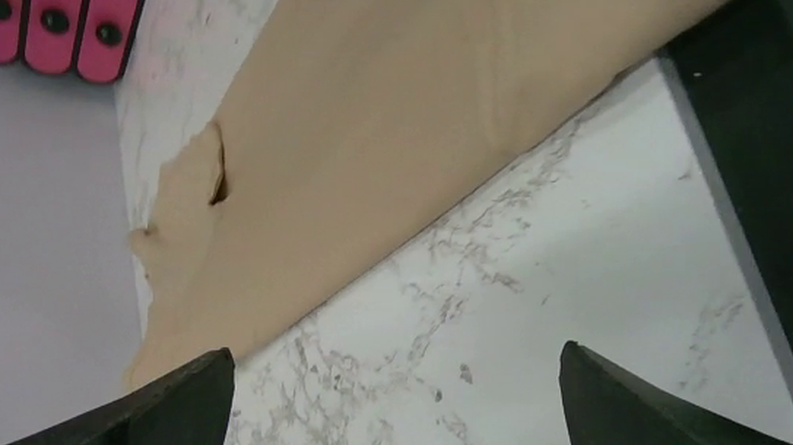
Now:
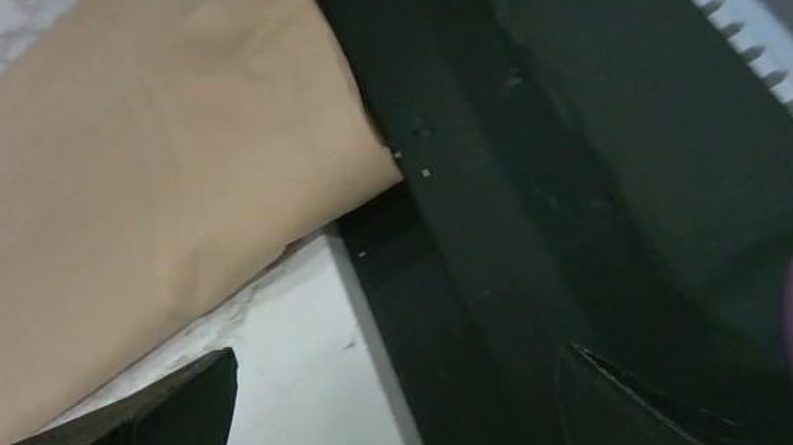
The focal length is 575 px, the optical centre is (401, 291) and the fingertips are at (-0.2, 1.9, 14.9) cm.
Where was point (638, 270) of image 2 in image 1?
out of view
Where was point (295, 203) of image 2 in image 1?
[628, 26]
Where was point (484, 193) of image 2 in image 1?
out of view
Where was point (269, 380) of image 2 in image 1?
[595, 212]
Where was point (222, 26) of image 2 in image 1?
out of view
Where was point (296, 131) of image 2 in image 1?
out of view
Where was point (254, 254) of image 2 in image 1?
[580, 88]
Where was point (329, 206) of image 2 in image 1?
[667, 24]
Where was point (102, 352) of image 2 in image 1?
[438, 188]
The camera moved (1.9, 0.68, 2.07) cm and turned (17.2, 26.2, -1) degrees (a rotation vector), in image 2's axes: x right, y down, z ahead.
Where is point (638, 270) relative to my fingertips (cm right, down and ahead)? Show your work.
Match in image 1: out of view, so can't triangulate
Estimated depth ≈ 17.4 cm
Right of the camera = (x − centre x) × depth ÷ focal length = (638 − 401) × 17.4 ÷ 575 = 7.2 cm
Down from the camera = (y − centre y) × depth ÷ focal length = (270 − 291) × 17.4 ÷ 575 = -0.6 cm
From the fingertips = (right, down, depth) − fingertips = (7.2, -0.6, 17.4) − (-0.2, 1.9, 14.9) = (7.4, -2.5, 2.5) cm
Between the fingers? no
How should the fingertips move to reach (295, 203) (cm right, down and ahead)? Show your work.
Match in image 1: (628, 26)
Lens distortion: small
Corrected for the turn = (628, 26) rotated by (-17.2, -26.2, 1) degrees = (348, 228)
Parallax in x = 348 − 295 = 53 px
Pixels from centre = 348 − 401 = -53 px
Depth = (focal length × move right − pixels from centre × move ahead) ÷ parallax = (575 × 1.9 − (-53) × 2.07) ÷ 53 = (1092.5 − (-109.71)) ÷ 53 = 1202.21 ÷ 53 = 22.7 cm
Right of the camera = (x − centre x) × depth ÷ focal length = (295 − 401) × 22.7 ÷ 575 = -4.2 cm
Down from the camera = (y − centre y) × depth ÷ focal length = (203 − 291) × 22.7 ÷ 575 = -3.5 cm
From the fingertips = (right, down, depth) − fingertips = (-4.2, -3.5, 22.7) − (-0.2, 1.9, 14.9) = (-4.0, -5.4, 7.8) cm
Between the fingers? no
